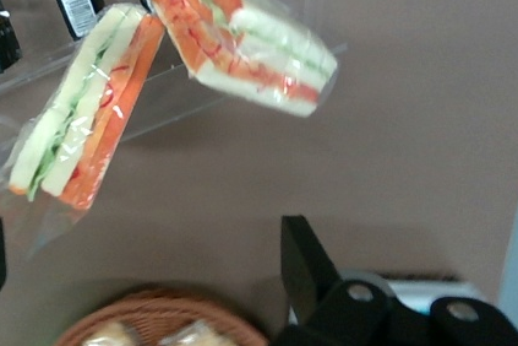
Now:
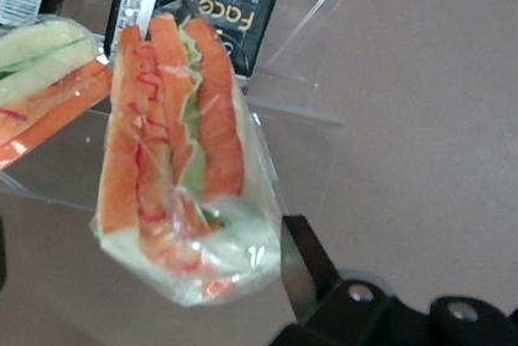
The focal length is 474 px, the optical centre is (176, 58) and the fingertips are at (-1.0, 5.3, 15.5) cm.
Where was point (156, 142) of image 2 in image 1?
[196, 22]
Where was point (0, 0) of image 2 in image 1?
[71, 23]
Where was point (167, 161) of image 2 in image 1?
[205, 24]
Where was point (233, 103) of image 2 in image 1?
out of view
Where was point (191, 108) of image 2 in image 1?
out of view
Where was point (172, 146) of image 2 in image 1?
[204, 17]
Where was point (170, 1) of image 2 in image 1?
out of view
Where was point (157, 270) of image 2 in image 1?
[239, 83]
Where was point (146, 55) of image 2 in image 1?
out of view
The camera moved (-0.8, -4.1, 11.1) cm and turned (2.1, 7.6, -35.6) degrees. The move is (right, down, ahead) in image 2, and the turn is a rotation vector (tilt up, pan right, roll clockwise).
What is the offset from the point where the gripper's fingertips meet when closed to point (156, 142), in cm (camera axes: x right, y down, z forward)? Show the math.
Same point in image 1: (196, 22)
Lens distortion: small
Corrected for the turn = (196, 22) rotated by (-2.1, -7.6, 35.6) degrees = (149, 38)
Shift in y = 38 − 142 = -104 px
Pixels from centre = 38 − 58 = -20 px
Depth = (focal length × move down − pixels from centre × move ahead) ÷ shift = (474 × (-4.1) − (-20) × 11.1) ÷ (-104) = (-1943.4 − (-222)) ÷ (-104) = -1721.4 ÷ (-104) = 16.6 cm
Right of the camera = (x − centre x) × depth ÷ focal length = (156 − 176) × 16.6 ÷ 474 = -0.7 cm
Down from the camera = (y − centre y) × depth ÷ focal length = (142 − 58) × 16.6 ÷ 474 = 2.9 cm
Offset = (right, down, depth) − fingertips = (-0.7, 2.9, 16.6) − (-1.0, 5.3, 15.5) = (0.3, -2.4, 1.1) cm
Would the fingertips close on that exact spot? no
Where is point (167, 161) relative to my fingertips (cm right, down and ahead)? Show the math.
Same point in image 1: (205, 24)
Lens distortion: small
Corrected for the turn = (205, 24) rotated by (-2.1, -7.6, 35.6) degrees = (155, 45)
Shift in y = 45 − 161 = -116 px
Pixels from centre = 45 − 58 = -13 px
Depth = (focal length × move down − pixels from centre × move ahead) ÷ shift = (474 × (-4.1) − (-13) × 11.1) ÷ (-116) = (-1943.4 − (-144.3)) ÷ (-116) = -1799.1 ÷ (-116) = 15.5 cm
Right of the camera = (x − centre x) × depth ÷ focal length = (167 − 176) × 15.5 ÷ 474 = -0.3 cm
Down from the camera = (y − centre y) × depth ÷ focal length = (161 − 58) × 15.5 ÷ 474 = 3.4 cm
Offset = (right, down, depth) − fingertips = (-0.3, 3.4, 15.5) − (-1.0, 5.3, 15.5) = (0.7, -1.9, 0.0) cm
Would the fingertips close on that exact spot? no
